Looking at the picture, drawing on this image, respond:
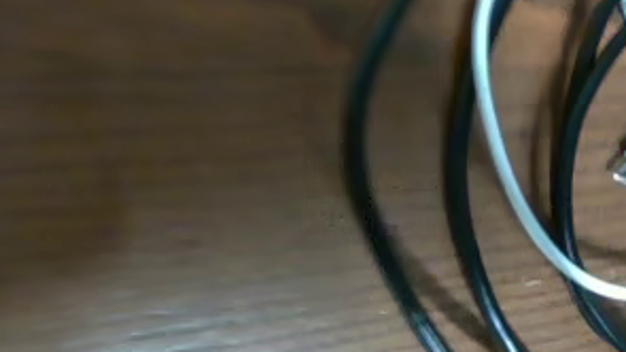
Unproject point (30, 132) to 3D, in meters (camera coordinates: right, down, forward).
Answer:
(-0.048, -0.007, 0.132)

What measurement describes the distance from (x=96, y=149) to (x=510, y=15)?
0.094 m

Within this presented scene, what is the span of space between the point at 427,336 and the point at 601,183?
61mm

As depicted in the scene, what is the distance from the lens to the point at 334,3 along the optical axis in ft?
0.481

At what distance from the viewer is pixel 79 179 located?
0.134 meters

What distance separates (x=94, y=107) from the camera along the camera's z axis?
0.442 feet

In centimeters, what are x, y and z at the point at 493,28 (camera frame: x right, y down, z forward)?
(4.1, -3.4, 15.4)

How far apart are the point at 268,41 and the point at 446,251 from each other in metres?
0.060

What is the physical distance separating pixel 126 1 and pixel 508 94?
0.083 m

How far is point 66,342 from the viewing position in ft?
0.439

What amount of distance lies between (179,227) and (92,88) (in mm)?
30

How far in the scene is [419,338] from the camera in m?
0.151

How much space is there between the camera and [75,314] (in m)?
0.134

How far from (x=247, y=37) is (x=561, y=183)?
0.078 meters

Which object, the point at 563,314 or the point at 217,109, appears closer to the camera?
the point at 217,109

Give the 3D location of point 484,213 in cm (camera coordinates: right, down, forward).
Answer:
(4.0, 0.9, 15.7)

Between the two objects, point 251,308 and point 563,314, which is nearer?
point 251,308

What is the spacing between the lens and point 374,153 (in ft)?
0.490

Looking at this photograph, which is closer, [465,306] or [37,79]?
[37,79]

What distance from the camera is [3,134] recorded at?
131 mm

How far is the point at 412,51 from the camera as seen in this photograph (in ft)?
0.497
